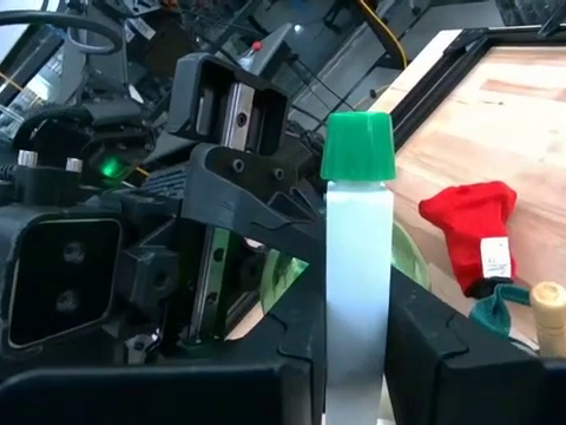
### Could you estimate how far pixel (x=52, y=137) is from the camera?
1. 21.4 centimeters
2. 12.9 centimeters
1

### Would pixel (x=397, y=371) be farther from the viewpoint than pixel (x=118, y=220)?
1. No
2. Yes
1

### In this picture, how far from the camera is pixel (x=434, y=233)?
1. 258.0 centimeters
2. 84.9 centimeters
3. 48.7 centimeters
4. 148.0 centimeters
3

### Determine the additional camera distance of pixel (x=419, y=48) over pixel (x=357, y=373).
1. 56.8 centimeters
2. 258.2 centimeters
3. 121.1 centimeters
2

### How far does the camera sit from pixel (x=451, y=119)?
1. 7.7 centimeters
2. 60.0 centimeters
3. 15.3 centimeters
4. 30.3 centimeters
2

### Find the real distance, not the image one, between pixel (x=397, y=371) and pixel (x=419, y=48).
1. 301.6 centimeters
2. 579.1 centimeters
1

### Distance between pixel (x=451, y=119) and pixel (x=434, y=233) please
1. 22.5 centimeters
2. 12.7 centimeters
3. 39.7 centimeters
1

### How much distance lies between pixel (x=118, y=220) and pixel (x=52, y=137), point to point?
1. 4.8 centimeters
2. 8.6 centimeters
2

